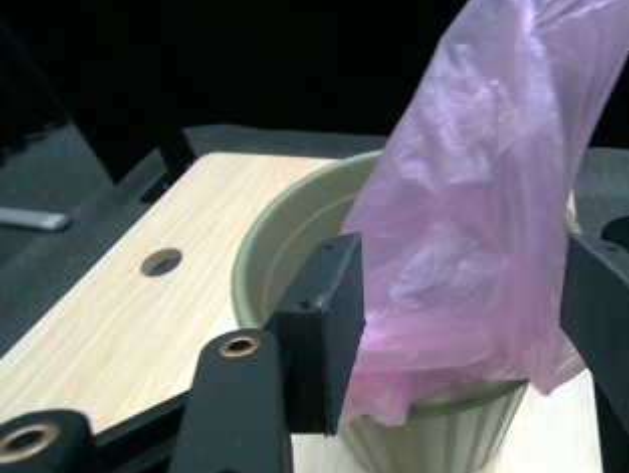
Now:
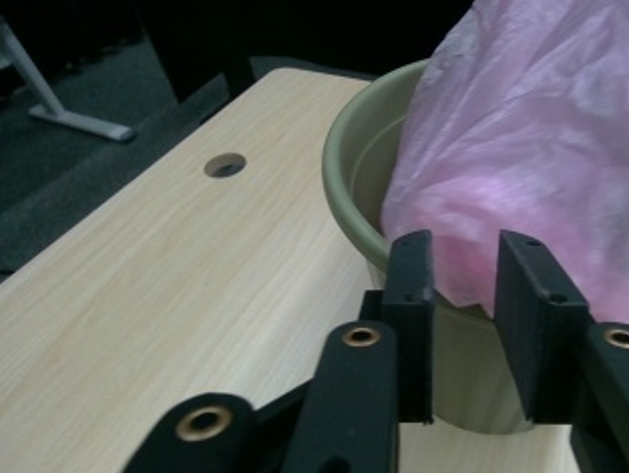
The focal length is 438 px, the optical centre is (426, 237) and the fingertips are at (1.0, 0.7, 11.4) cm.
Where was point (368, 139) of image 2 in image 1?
[287, 236]
